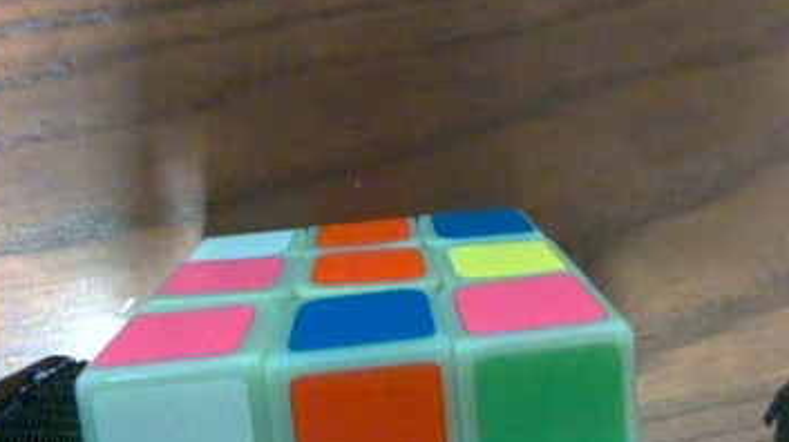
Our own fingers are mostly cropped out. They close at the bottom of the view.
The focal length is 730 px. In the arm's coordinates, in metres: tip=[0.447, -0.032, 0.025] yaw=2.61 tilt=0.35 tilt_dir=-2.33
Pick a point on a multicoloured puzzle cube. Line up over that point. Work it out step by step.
Multicoloured puzzle cube: pixel (356, 398)
Where the gripper would land: (425, 423)
Offset right in the picture ≈ -0.008 m
Offset up in the picture ≈ 0.012 m
Picture right, in the arm's axes = (cos(yaw), sin(yaw)) = (cos(2.61), sin(2.61)) = (-0.862, 0.507)
Picture up, in the arm's axes = (-sin(yaw), cos(yaw)) = (-0.507, -0.862)
Move = offset right · picture right + offset up · picture up = -0.008 · (-0.862, 0.507) + 0.012 · (-0.507, -0.862) = (0.001, -0.014) m
Target = tip + move = (0.447, -0.032) + (0.001, -0.014) = (0.448, -0.046) m
Distance to move = √(0.001² + (-0.014)²) = 0.014 m
Lined up to begin with (within 0.02 m)? 0.014 < 0.02, so yes
